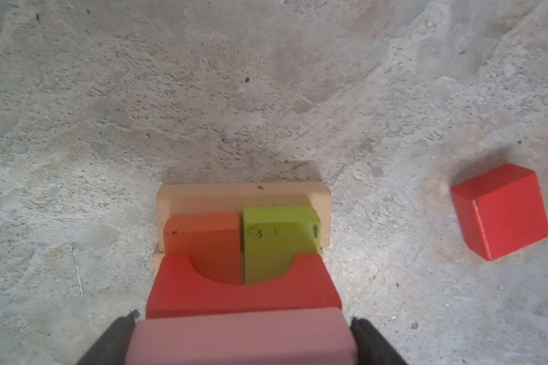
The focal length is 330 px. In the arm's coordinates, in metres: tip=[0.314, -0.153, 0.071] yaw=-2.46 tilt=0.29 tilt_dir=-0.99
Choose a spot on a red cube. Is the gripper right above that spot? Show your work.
Red cube: at (498, 203)
Spot straight below the gripper: (238, 334)
Offset right in the picture ≈ 0.113 m
Offset up in the picture ≈ 0.016 m
Picture right, in the arm's axes = (cos(yaw), sin(yaw)) = (cos(-2.46), sin(-2.46)) = (-0.777, -0.630)
Picture up, in the arm's axes = (-sin(yaw), cos(yaw)) = (0.630, -0.777)
Move = offset right * picture right + offset up * picture up = 0.113 * (-0.777, -0.630) + 0.016 * (0.630, -0.777) = (-0.078, -0.084) m
Target = tip + move = (0.314, -0.153) + (-0.078, -0.084) = (0.236, -0.237) m
Distance to move = sqrt((-0.078)^2 + (-0.084)^2) = 0.115 m
Lined up (within 0.02 m)? 0.115 >= 0.02, so no
